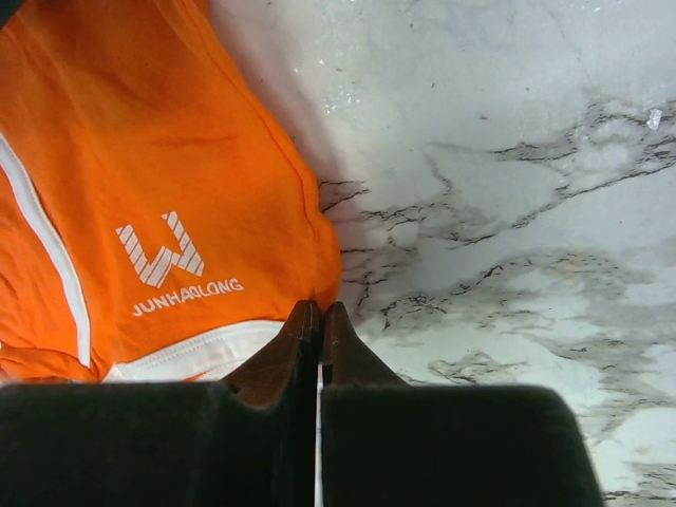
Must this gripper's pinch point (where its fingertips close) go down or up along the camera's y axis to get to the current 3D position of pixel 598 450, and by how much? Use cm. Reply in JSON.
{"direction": "down", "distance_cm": 5.9}

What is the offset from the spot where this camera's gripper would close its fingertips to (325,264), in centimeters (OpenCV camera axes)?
(0.0, -1.7, 0.2)

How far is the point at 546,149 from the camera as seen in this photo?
0.114m

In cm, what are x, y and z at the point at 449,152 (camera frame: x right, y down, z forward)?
(3.2, -3.1, 12.3)

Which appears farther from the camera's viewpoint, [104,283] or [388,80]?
[104,283]

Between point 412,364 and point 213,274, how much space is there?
89 mm

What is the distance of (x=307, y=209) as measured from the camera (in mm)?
143

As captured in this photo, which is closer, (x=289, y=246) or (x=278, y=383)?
(x=278, y=383)

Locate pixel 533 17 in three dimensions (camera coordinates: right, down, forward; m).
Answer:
(0.047, -0.059, 0.100)

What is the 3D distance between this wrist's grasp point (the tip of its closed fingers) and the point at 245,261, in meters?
0.037

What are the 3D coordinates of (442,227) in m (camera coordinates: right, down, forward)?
(0.033, -0.009, 0.136)

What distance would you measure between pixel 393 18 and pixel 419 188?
4.8 centimetres

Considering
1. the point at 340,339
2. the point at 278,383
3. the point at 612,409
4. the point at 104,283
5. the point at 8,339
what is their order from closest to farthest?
the point at 278,383
the point at 340,339
the point at 612,409
the point at 104,283
the point at 8,339

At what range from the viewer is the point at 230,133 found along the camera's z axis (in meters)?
0.138

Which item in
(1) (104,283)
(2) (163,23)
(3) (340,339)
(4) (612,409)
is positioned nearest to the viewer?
(3) (340,339)

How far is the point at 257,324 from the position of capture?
17.4 centimetres

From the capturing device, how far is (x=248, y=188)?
0.478 ft

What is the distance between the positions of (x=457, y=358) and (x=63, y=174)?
173 mm

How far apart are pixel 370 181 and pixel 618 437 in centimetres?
13.9

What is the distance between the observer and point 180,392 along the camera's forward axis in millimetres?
32

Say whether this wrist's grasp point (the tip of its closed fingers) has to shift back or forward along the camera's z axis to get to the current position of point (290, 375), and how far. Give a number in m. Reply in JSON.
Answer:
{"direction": "back", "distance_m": 0.068}

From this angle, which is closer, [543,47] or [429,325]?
[543,47]

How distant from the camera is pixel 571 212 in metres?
0.121

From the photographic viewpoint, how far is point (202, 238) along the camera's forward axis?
159mm

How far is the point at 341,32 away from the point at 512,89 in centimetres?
4.9

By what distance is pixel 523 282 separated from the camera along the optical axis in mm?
137

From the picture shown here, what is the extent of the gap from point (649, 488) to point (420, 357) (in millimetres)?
109
